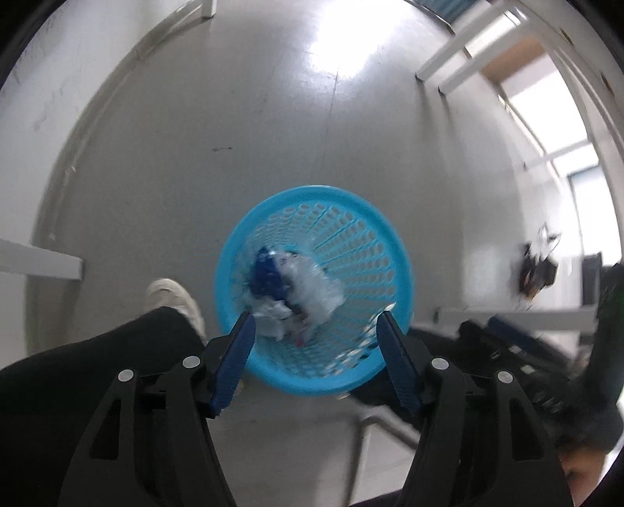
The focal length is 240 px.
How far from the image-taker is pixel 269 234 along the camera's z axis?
0.382 m

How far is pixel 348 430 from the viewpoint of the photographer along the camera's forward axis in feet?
1.704

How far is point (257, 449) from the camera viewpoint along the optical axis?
43.9 cm

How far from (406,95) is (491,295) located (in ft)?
2.911

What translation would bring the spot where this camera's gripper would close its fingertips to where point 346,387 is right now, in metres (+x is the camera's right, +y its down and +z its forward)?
(0.040, 0.132, 0.147)

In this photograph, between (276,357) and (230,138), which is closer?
(276,357)

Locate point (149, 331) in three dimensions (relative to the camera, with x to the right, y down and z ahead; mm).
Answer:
(-200, 87, 229)

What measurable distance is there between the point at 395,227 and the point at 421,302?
0.227 meters

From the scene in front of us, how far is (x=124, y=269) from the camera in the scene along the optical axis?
1.326ft

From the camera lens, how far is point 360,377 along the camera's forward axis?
0.942ft

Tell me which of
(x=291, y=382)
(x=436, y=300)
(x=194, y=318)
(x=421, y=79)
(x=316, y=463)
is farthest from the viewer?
(x=421, y=79)

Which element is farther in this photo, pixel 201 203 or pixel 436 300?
pixel 436 300

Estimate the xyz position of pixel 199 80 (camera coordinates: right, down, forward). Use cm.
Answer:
(-34.2, -53.0, 50.3)

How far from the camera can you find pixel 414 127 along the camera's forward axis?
2.421ft

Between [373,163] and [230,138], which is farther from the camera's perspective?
[373,163]

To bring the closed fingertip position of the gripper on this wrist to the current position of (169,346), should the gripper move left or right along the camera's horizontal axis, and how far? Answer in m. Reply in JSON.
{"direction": "left", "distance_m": 0.173}

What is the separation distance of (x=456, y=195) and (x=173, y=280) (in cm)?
92.4

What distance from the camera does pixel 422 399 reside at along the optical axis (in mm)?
66

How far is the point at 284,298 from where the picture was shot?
43.3 cm

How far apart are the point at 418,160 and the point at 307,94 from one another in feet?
1.390

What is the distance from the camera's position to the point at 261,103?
0.557 m

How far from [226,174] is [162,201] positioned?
0.163 meters

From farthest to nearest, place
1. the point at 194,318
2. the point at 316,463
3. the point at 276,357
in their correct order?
the point at 316,463, the point at 194,318, the point at 276,357

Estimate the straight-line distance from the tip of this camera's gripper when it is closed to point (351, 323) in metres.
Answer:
0.310

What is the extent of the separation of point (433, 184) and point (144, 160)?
866mm

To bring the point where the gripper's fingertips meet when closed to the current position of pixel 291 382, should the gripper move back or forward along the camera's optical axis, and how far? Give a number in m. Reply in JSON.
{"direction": "forward", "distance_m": 0.131}

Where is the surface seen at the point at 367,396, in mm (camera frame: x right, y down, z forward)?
(98, 254, 384)
